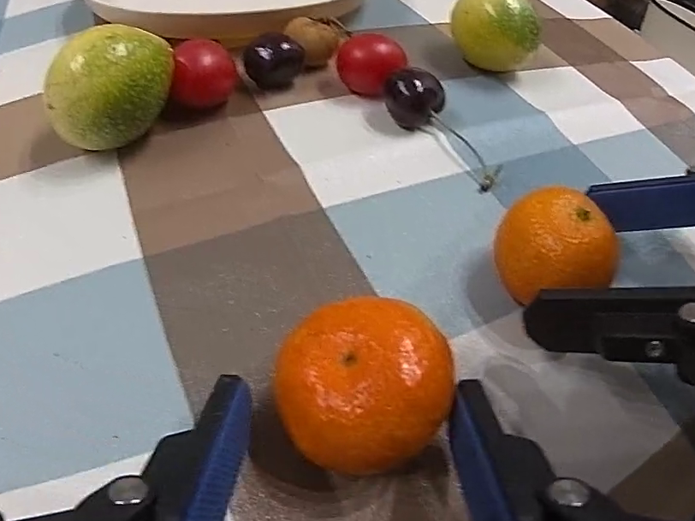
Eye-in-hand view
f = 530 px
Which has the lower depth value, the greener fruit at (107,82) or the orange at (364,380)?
The orange

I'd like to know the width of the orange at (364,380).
4 centimeters

